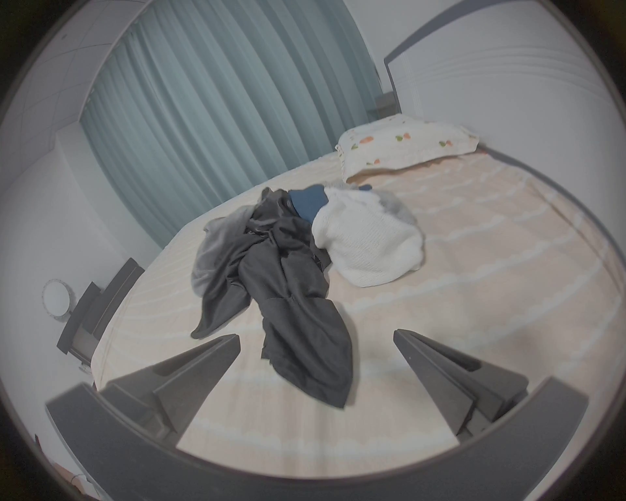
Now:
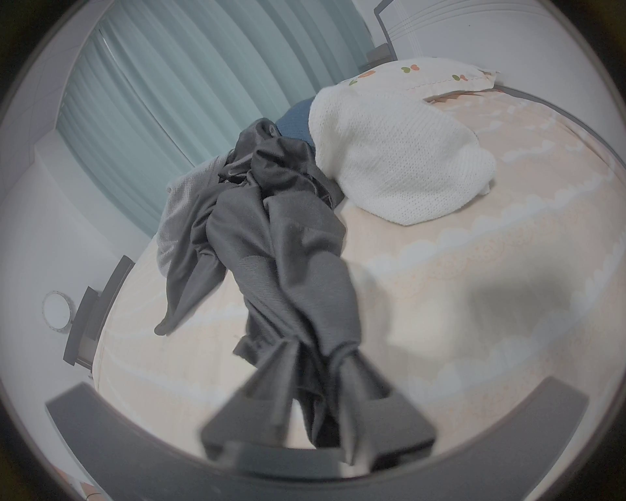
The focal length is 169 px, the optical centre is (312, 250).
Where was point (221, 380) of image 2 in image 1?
[250, 365]
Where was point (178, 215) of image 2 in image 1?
[213, 251]
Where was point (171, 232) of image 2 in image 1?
[206, 263]
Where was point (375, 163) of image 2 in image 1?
[345, 254]
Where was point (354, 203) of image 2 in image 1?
[335, 268]
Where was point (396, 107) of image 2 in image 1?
[361, 222]
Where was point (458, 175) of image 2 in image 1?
[392, 263]
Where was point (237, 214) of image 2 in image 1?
[264, 266]
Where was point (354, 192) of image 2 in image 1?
[336, 262]
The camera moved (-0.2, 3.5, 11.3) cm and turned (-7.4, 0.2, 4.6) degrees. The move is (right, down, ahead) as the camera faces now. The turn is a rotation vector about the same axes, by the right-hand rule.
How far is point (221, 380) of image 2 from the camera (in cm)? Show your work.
Match in image 1: (250, 365)
Lens distortion: too large to triangulate
Depth by eye ≈ 10.4 cm
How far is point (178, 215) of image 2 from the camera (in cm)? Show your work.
Match in image 1: (213, 251)
Lens distortion: too large to triangulate
Depth by eye ≈ 23.4 cm
